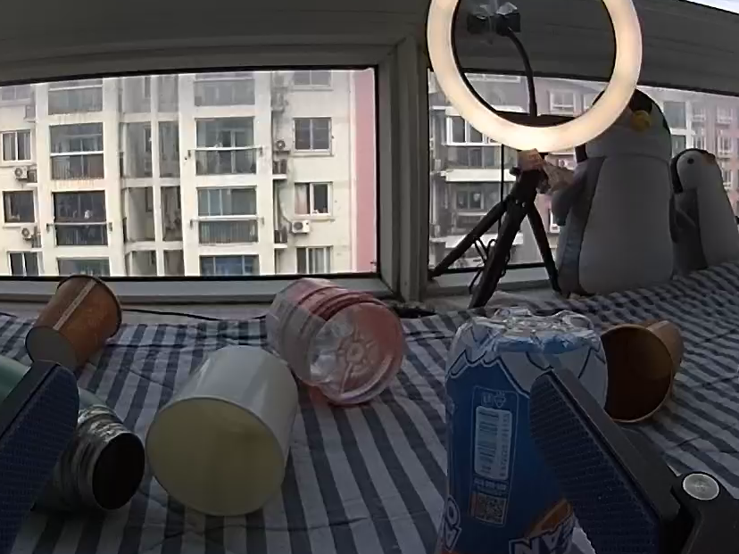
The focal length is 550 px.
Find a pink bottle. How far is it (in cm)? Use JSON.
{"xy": [338, 342], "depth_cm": 40.0}
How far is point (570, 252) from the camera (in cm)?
70.1
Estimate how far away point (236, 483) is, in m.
0.266
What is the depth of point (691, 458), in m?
0.267
